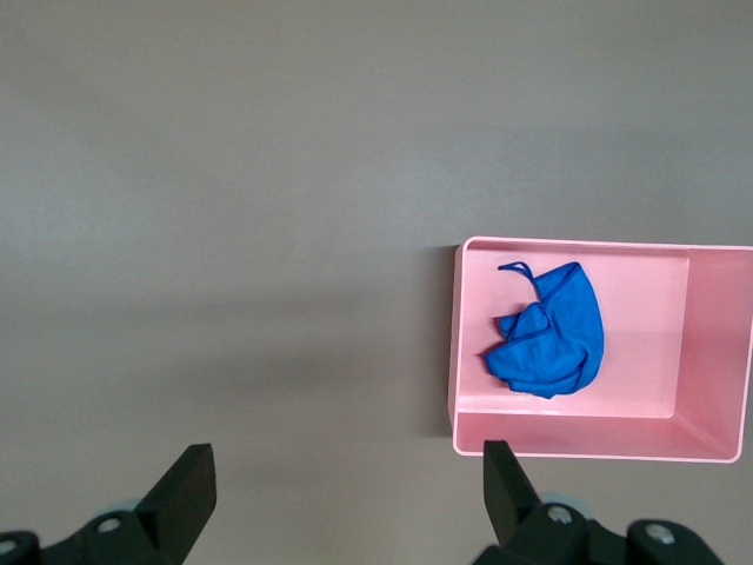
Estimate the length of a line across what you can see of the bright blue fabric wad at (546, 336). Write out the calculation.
Real span ≈ 16.2 cm
Opposite edges: (537, 394), (557, 267)
Apparent span = sqrt((557 - 537)^2 + (394 - 267)^2) = 129 px
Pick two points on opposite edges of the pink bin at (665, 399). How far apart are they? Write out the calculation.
Real span ≈ 26.2 cm
Opposite edges: (596, 457), (605, 243)
Apparent span = sqrt((605 - 596)^2 + (457 - 243)^2) = 214 px
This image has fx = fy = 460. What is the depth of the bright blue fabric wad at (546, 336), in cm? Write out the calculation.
Depth = focal length * real span / apparent span = 460 * 16.2 / 129 = 57.8 cm
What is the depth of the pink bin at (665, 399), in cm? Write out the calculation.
Depth = focal length * real span / apparent span = 460 * 26.2 / 214 = 56.3 cm
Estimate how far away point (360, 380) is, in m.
0.603
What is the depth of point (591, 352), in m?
0.558
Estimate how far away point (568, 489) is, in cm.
61.8
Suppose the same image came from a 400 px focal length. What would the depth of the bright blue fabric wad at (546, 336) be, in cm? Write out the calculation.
Depth = focal length * real span / apparent span = 400 * 16.2 / 129 = 50.2 cm
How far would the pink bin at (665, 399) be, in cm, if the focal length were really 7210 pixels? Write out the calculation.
Depth = focal length * real span / apparent span = 7210 * 26.2 / 214 = 882.7 cm
